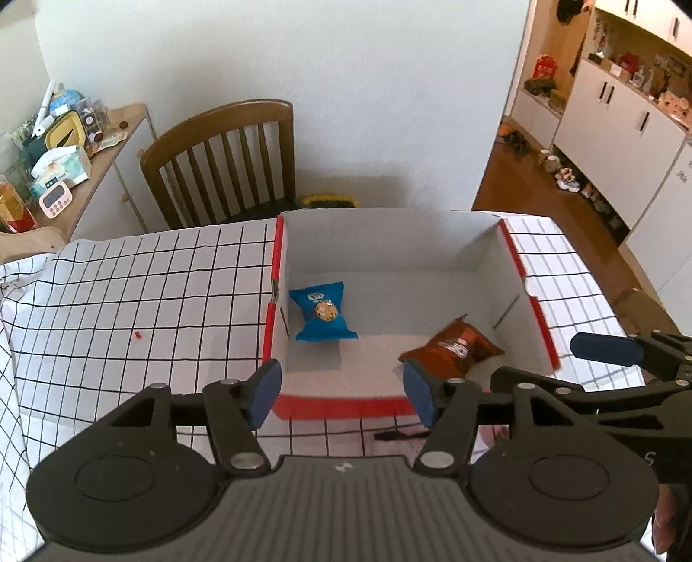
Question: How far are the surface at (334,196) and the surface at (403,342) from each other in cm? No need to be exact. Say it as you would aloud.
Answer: ninety-seven centimetres

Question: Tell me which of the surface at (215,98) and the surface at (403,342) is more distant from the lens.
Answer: the surface at (215,98)

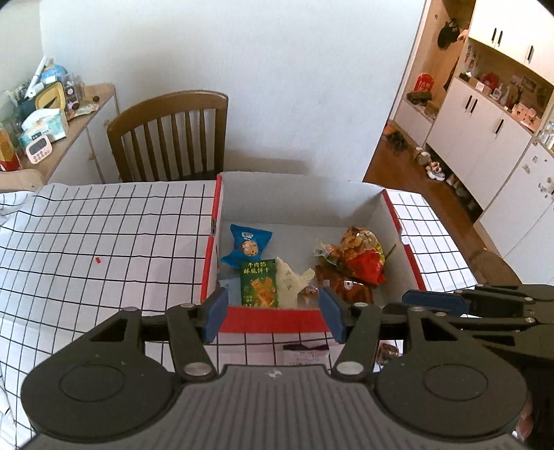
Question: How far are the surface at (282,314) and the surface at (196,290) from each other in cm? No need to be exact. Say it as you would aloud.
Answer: sixteen centimetres

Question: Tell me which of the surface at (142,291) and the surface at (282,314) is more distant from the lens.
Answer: the surface at (142,291)

